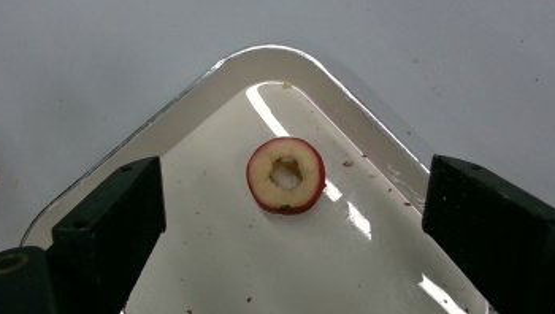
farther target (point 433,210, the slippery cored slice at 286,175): The slippery cored slice at 286,175
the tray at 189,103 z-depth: 14.3 centimeters
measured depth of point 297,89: 15.1 centimeters
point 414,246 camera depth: 13.4 centimeters
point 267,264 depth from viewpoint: 13.7 centimeters
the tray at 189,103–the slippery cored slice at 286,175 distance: 5.1 centimeters
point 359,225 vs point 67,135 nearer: Point 359,225
